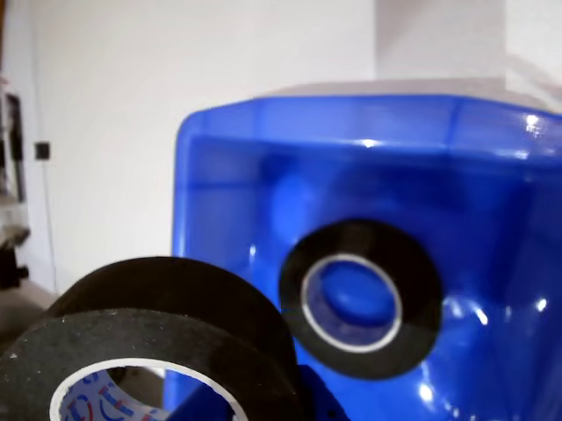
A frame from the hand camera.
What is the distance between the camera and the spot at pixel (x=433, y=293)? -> 12.9 centimetres.
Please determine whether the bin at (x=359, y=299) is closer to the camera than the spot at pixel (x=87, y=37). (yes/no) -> Yes.
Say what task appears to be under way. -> Rolls of black tape seem to be getting moved into or out of a blue bin.
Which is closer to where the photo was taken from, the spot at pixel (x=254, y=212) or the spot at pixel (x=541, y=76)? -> The spot at pixel (x=541, y=76).
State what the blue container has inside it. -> A roll of black tape.
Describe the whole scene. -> A shiny blue plastic bin sits on a pale surface with a roll of black tape inside it. Another black tape roll, with printed lettering on the inside of its core, is close to the camera at the lower left. Some dark, blurry items are visible along the left edge.
